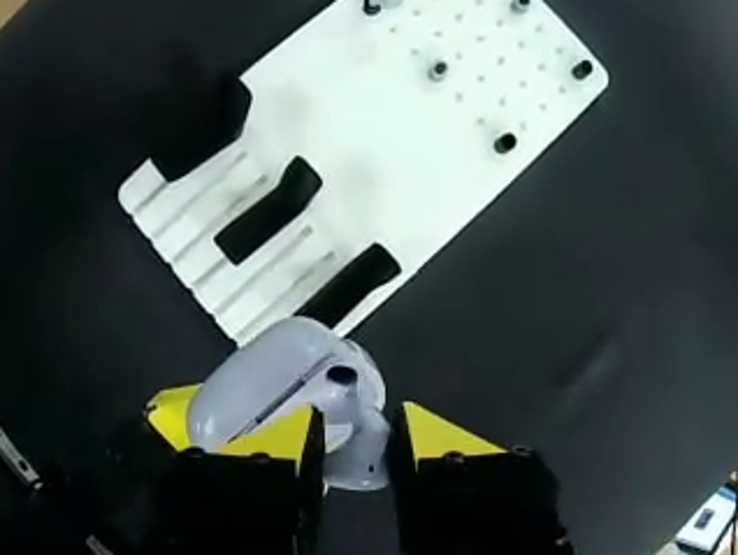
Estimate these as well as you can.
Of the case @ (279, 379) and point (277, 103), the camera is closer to the case @ (279, 379).
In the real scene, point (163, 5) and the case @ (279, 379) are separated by 28.8 cm, point to point.
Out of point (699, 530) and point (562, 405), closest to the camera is point (562, 405).
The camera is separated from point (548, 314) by 29.9 cm.
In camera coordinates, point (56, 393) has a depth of 28.4 cm.
